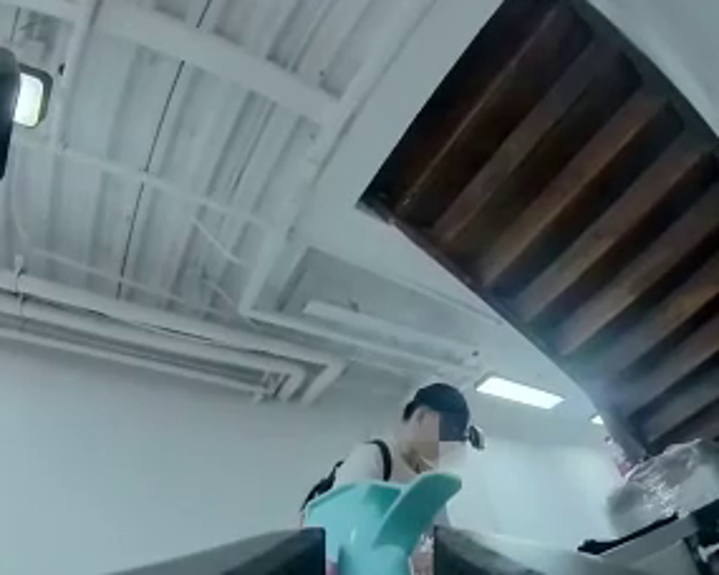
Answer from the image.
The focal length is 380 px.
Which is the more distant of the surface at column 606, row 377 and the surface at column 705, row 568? the surface at column 606, row 377
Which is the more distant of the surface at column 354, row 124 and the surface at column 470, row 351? the surface at column 470, row 351
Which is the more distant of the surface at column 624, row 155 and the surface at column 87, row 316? the surface at column 87, row 316
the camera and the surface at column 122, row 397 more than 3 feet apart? yes
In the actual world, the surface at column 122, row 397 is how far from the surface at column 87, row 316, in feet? 1.5 feet
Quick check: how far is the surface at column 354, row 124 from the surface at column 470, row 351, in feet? 5.8 feet
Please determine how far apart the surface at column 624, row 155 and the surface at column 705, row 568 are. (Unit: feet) 5.1 feet
